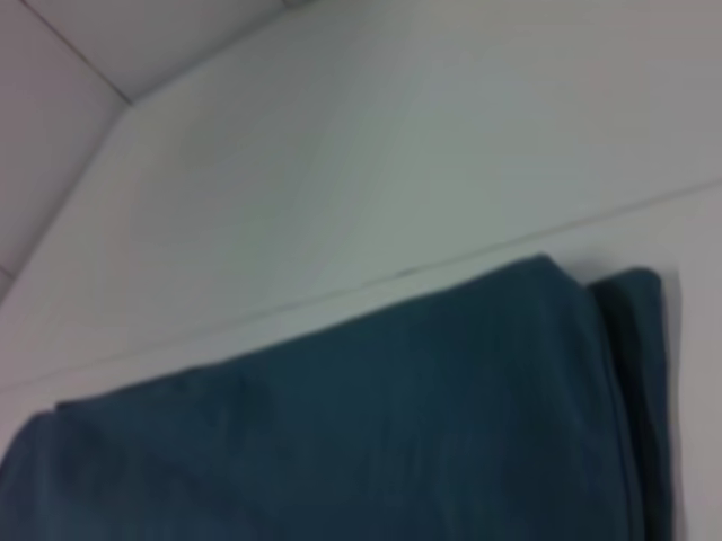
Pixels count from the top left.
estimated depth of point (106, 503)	19.8 in
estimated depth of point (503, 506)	12.2 in
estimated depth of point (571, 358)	13.0 in
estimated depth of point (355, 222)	21.3 in
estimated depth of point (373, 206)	21.2 in
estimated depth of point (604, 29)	19.8 in
